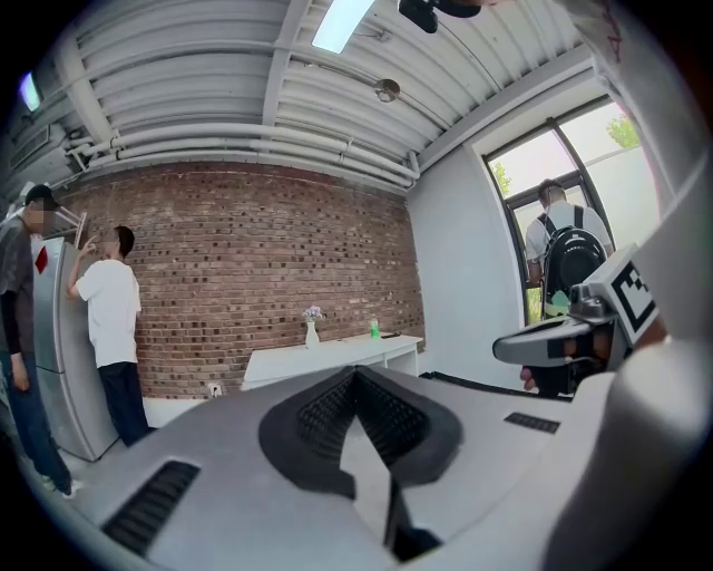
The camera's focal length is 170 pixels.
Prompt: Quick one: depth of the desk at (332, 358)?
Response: around 95.0 centimetres

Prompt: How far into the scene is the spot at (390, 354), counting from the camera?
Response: around 110.1 centimetres

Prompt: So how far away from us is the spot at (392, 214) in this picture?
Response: around 207.7 centimetres

